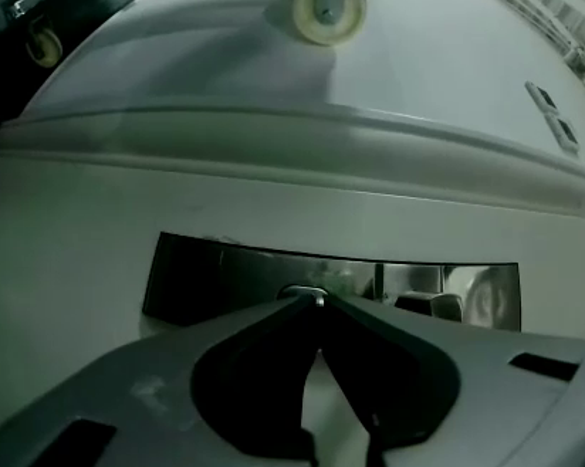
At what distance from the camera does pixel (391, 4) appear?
In this image, the depth of pixel (391, 4) is roughly 34.7 cm.
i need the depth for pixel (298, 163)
The depth of pixel (298, 163) is 20.3 cm.
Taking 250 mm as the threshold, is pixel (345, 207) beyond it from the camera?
No
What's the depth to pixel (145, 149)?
The range from the camera to pixel (145, 149) is 22.1 cm.
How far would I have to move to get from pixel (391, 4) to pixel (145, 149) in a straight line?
The estimated distance from pixel (145, 149) to pixel (391, 4) is 70.4 cm.
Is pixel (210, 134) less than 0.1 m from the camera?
No
